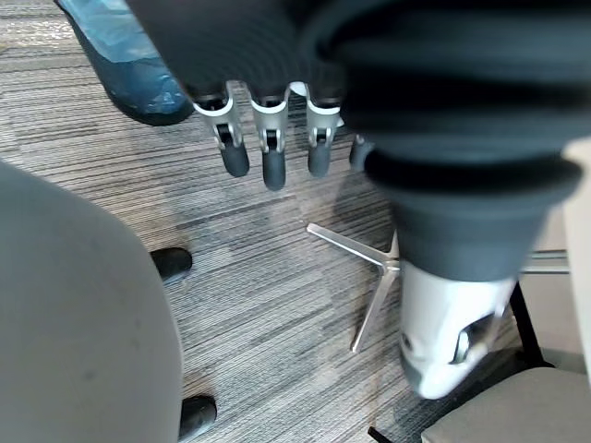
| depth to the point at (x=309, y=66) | 6.3 cm. |
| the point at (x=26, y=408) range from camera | 7.2 cm. |
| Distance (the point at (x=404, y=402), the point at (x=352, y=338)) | 23.8 cm. |
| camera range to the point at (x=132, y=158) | 52.9 cm. |
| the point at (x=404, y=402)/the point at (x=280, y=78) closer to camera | The point at (x=280, y=78). |
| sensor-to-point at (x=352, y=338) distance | 69.4 cm. |
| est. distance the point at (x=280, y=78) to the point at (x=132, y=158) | 56.9 cm. |
